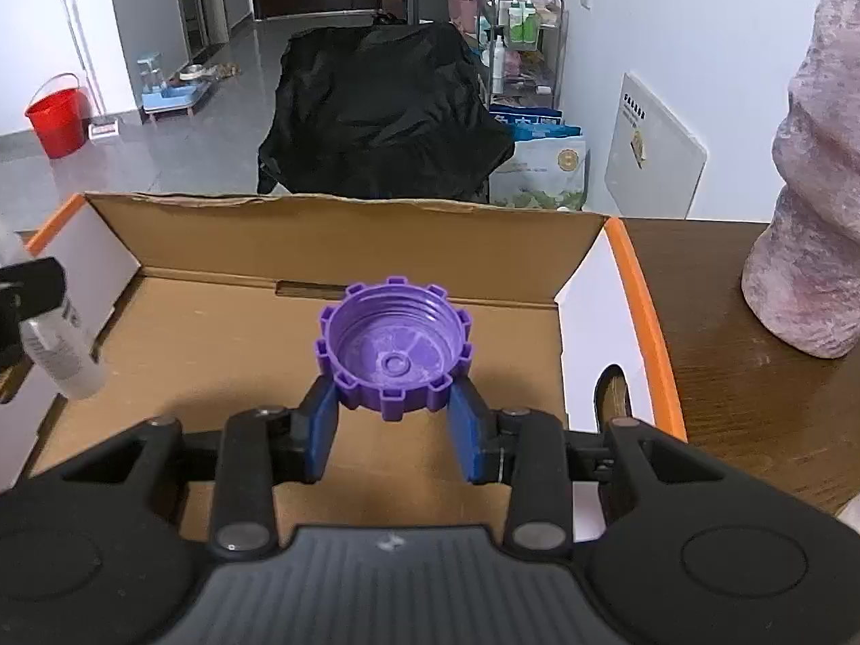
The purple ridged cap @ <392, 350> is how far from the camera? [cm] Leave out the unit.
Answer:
16.6
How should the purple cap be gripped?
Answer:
Gently, by its outer ridges
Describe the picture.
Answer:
A black gripper holds a purple ridged cap over an open cardboard box on a wooden table, with a room in the background.
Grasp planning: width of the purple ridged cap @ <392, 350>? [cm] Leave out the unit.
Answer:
4.7
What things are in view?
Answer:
Purple cap, gripper, cardboard box, red bucket, black-covered object, white bottle
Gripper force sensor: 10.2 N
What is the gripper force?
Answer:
The gripper force is 10.2 N.
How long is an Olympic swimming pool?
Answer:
An Olympic swimming pool is 50 metres long.
